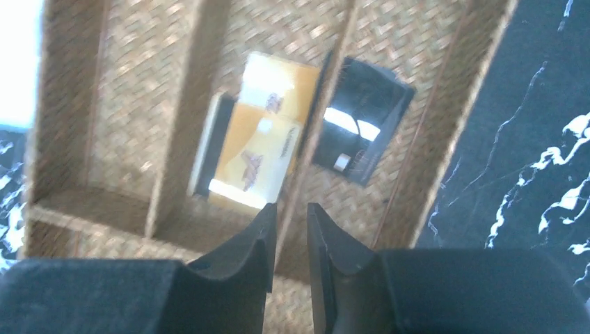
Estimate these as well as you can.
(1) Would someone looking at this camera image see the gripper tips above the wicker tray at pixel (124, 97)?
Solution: No.
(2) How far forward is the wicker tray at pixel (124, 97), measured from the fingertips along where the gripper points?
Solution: 0.113 meters.
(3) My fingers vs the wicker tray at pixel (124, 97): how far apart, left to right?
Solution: Left 0.130 meters.
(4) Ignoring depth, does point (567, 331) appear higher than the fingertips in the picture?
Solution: No.
